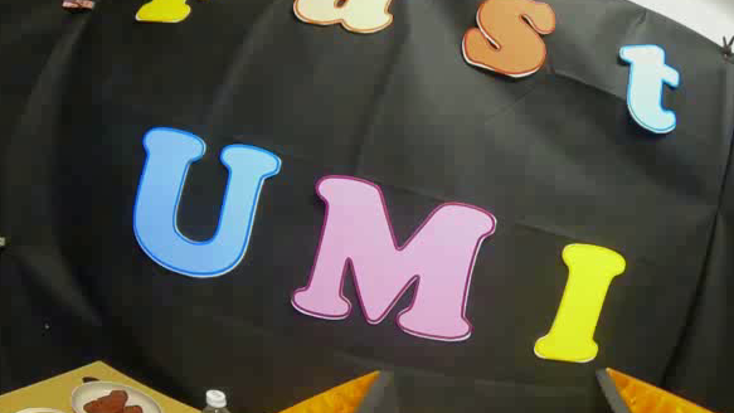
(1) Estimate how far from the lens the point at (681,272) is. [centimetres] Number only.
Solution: 75.0
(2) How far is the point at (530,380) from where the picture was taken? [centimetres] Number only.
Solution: 74.8
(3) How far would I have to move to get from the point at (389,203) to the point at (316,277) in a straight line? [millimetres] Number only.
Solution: 216
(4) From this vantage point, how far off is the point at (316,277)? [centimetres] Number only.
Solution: 78.5
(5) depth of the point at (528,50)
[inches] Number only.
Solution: 31.9
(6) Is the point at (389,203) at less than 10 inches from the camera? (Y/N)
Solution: N
